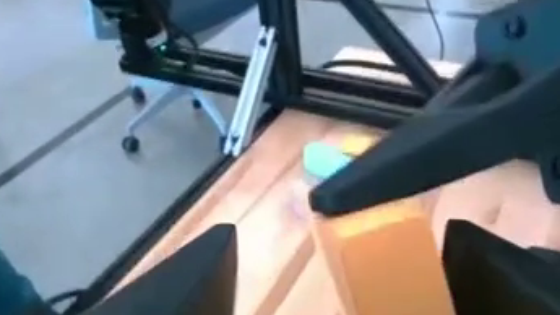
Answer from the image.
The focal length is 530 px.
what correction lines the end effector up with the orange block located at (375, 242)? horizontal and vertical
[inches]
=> You'd go 0.1 inches to the right and 0.5 inches up.
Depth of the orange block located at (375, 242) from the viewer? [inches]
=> Somewhere near 3.4 inches.
